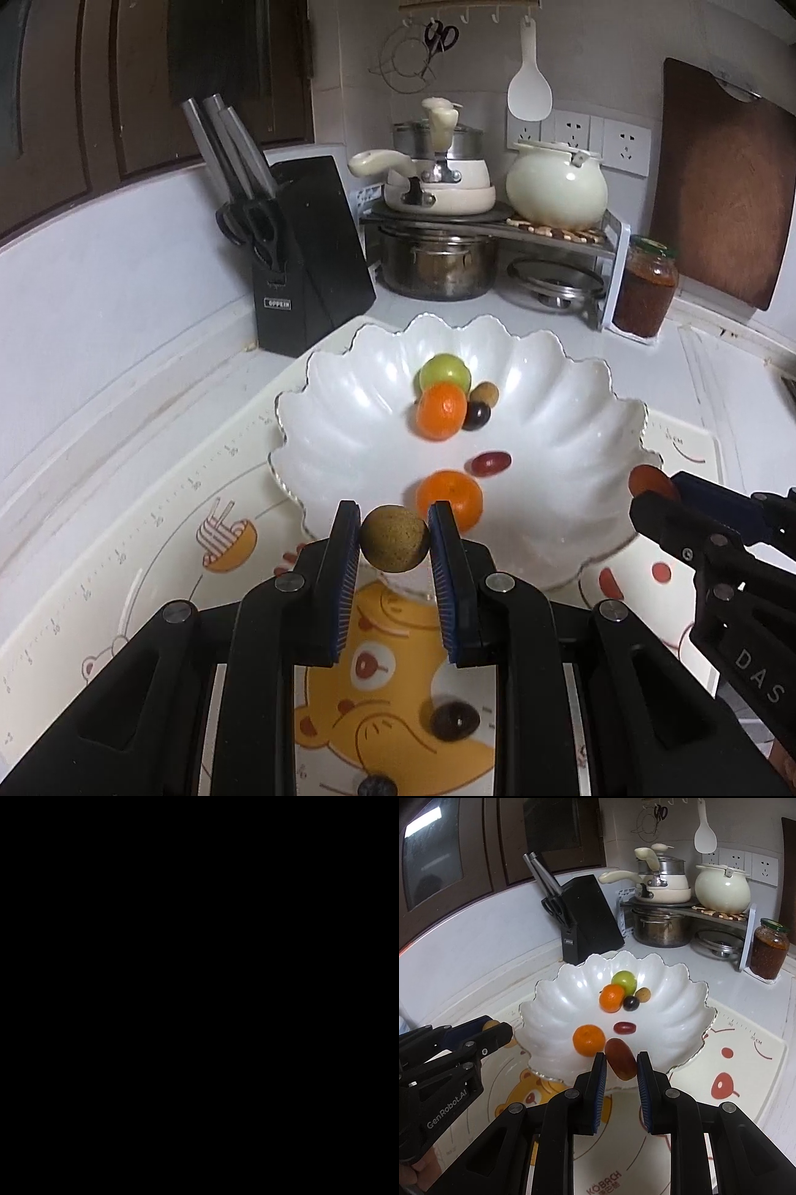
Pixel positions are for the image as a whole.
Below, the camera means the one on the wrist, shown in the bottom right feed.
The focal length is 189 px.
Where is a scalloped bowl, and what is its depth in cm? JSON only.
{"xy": [557, 994], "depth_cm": 33.3}
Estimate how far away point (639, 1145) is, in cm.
17.1
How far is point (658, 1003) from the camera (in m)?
0.33
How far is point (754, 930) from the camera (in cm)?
35.7
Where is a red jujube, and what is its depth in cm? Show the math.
Position in the image: (620, 1062)
Edge pixels: (610, 1038), (631, 1079)
Apparent size = √((631 − 610)² + (1079 − 1038)²) = 46 px
True size ≈ 3.1 cm
Distance from the camera = focal length × true size ÷ apparent size = 189 × 3.1 ÷ 46 = 12.7 cm
